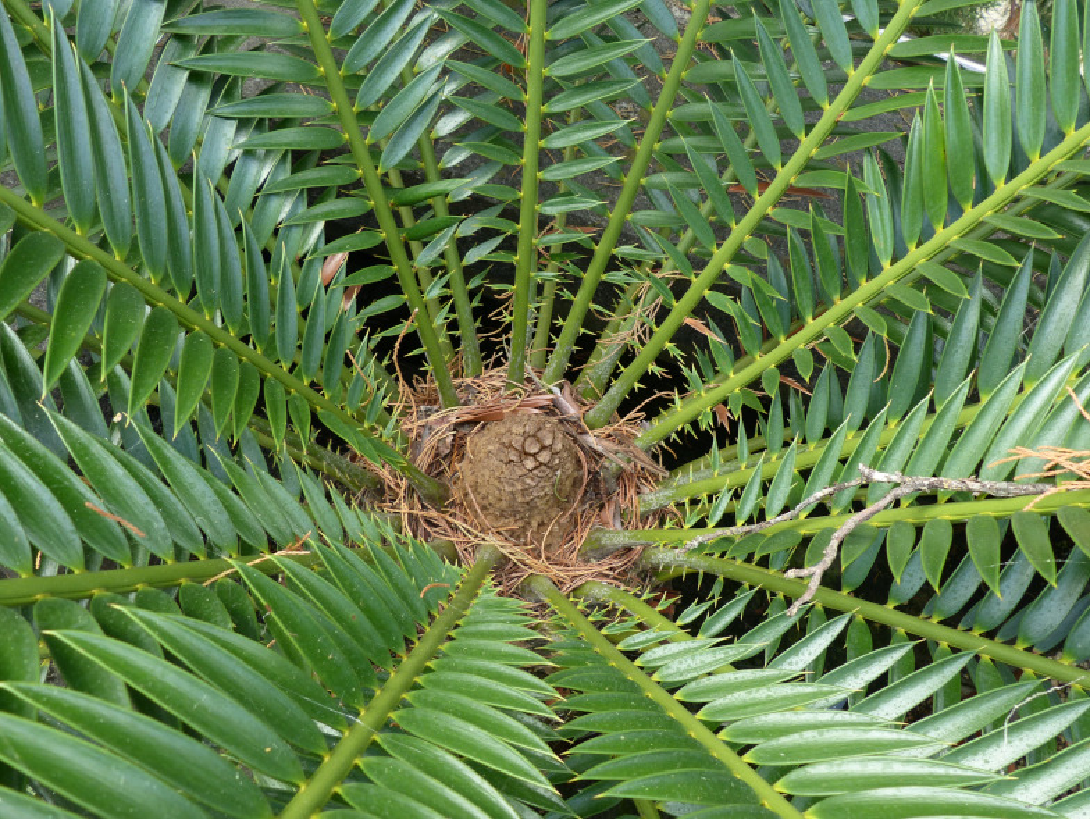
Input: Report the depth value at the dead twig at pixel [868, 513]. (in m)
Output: 1.362 m.
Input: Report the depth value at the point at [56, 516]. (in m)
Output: 1.165 m.
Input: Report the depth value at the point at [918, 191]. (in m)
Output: 1.491 m.
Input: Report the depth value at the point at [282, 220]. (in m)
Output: 1.705 m.
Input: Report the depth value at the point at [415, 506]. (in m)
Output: 1.895 m.
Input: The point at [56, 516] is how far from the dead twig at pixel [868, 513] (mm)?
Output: 896 mm.
